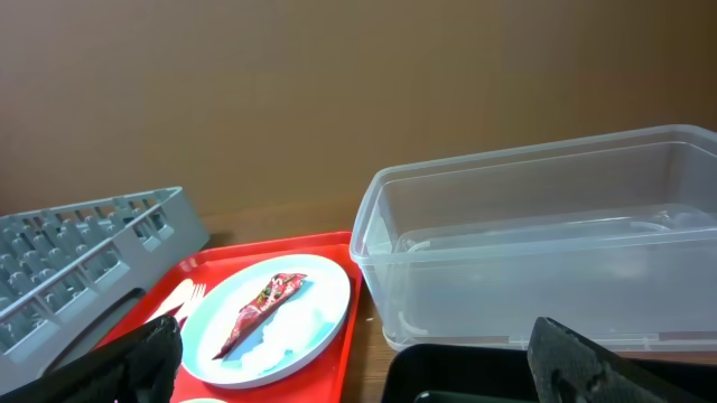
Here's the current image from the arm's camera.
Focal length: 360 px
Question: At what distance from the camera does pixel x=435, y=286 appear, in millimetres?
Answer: Maybe 276 millimetres.

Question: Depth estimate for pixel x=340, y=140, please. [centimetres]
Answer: It's roughly 60.6 centimetres from the lens.

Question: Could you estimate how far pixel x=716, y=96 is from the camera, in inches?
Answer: The depth is 18.6 inches.

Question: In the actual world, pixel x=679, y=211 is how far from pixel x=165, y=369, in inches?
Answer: About 18.1 inches.

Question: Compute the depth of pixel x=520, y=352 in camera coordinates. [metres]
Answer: Roughly 0.238 metres from the viewpoint.

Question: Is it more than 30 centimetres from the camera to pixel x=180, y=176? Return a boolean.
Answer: True

